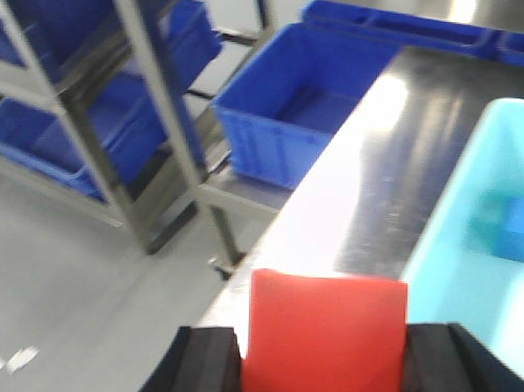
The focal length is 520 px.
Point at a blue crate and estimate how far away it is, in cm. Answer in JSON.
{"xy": [286, 105], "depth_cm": 118.8}
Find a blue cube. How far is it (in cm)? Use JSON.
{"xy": [523, 241], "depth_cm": 39.0}
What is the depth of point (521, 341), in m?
0.367
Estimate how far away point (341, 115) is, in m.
1.162
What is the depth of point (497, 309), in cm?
38.4
